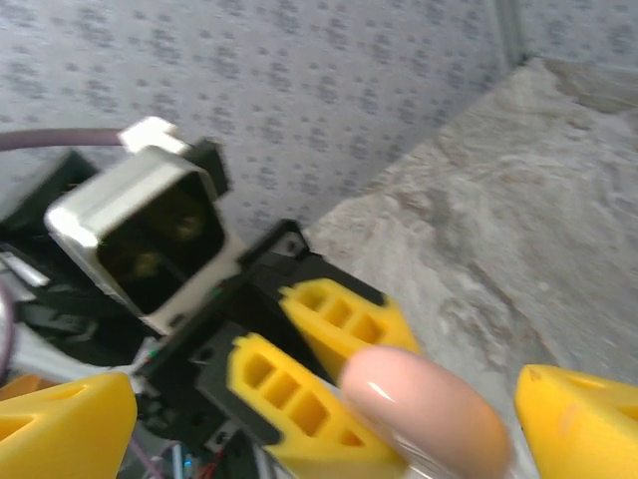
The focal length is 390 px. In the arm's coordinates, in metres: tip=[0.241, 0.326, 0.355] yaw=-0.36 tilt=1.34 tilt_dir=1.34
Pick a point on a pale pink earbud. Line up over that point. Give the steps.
Pale pink earbud: pixel (437, 421)
Where the gripper would land: (359, 420)
Error right in the image: about 0.021 m
Error up in the image: about -0.008 m
Image right, in the arm's axes = (cos(yaw), sin(yaw)) = (cos(-0.36), sin(-0.36)) = (0.936, -0.352)
Image up, in the arm's axes = (-sin(yaw), cos(yaw)) = (0.352, 0.936)
Move = error right * image right + error up * image up = 0.021 * (0.936, -0.352) + (-0.008) * (0.352, 0.936) = (0.017, -0.015) m
Goal = tip + move = (0.241, 0.326) + (0.017, -0.015) = (0.258, 0.311) m
Length of the move = sqrt(0.017^2 + (-0.015)^2) = 0.023 m
Already lined up (within 0.02 m)? 0.023 >= 0.02, so no
